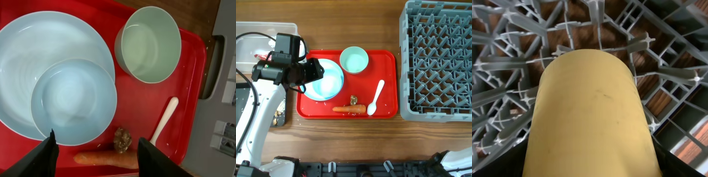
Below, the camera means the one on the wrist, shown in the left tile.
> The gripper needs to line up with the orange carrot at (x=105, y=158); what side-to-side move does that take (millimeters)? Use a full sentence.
I need to move sideways to line up with the orange carrot at (x=105, y=158), and the move is 14 millimeters right.
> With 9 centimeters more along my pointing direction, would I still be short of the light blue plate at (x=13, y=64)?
Yes
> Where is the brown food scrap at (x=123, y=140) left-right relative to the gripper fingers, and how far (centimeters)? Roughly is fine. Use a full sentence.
In the left-right direction, the brown food scrap at (x=123, y=140) is displaced from the claw by 5 centimeters right.
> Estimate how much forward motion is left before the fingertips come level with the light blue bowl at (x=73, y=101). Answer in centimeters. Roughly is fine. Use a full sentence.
The approach-axis offset between the TCP and the light blue bowl at (x=73, y=101) is 16 centimeters.
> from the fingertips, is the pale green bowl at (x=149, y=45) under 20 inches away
Yes
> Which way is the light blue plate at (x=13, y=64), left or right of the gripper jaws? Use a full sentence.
In this image, the light blue plate at (x=13, y=64) sits on the gripper's left.
